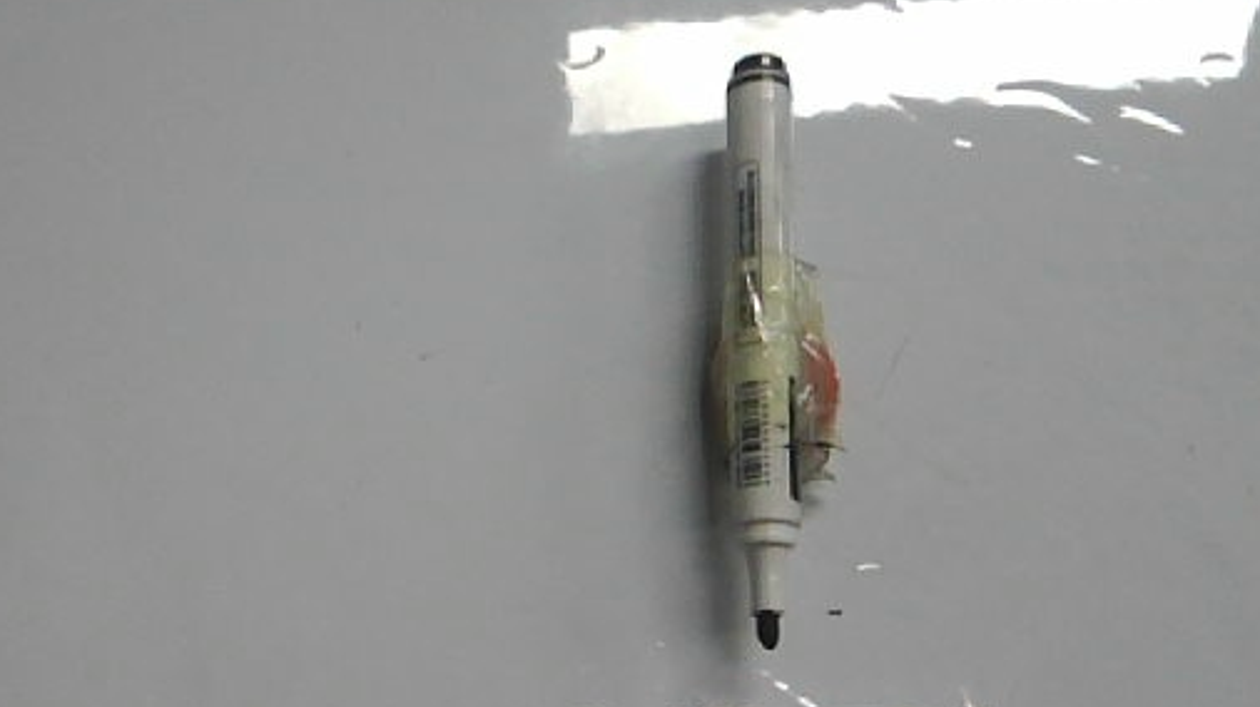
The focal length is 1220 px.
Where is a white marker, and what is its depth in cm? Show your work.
Position in the image: (760, 347)
Edge pixels: (760, 56), (760, 641)
Size in pixels = 641 − 56 = 585 px
Physical size ≈ 13.4 cm
Distance = focal length × physical size ÷ size in pixels = 1220 × 13.4 ÷ 585 = 27.9 cm
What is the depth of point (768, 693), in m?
0.28
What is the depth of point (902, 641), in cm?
28.0
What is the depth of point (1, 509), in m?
0.29
